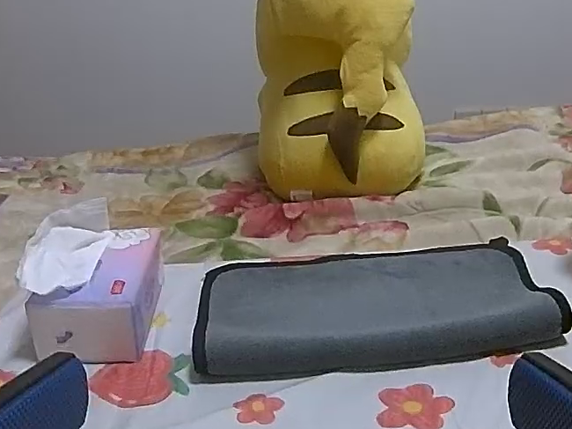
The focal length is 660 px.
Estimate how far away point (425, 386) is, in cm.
45.7
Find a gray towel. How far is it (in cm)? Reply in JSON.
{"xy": [377, 307], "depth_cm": 55.3}
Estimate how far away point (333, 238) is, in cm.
76.6
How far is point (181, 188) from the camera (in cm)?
98.5
